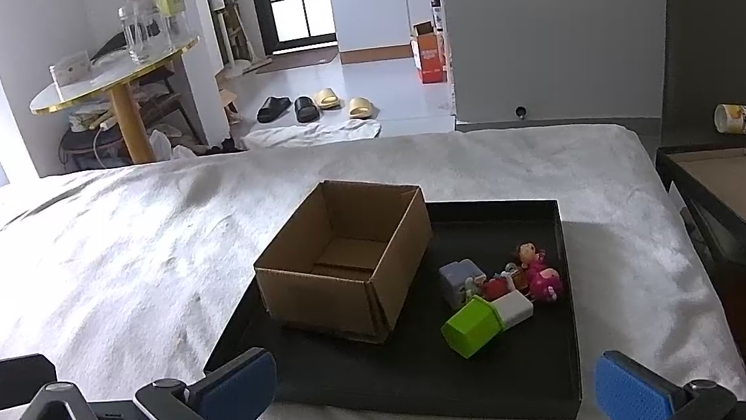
Would the claim that the green block at (477, 322) is larger than the cardboard box at (347, 240) be incorrect for the real objects?
=> yes
Would placing the cardboard box at (347, 240) require more free space than placing the green block at (477, 322)?
=> yes
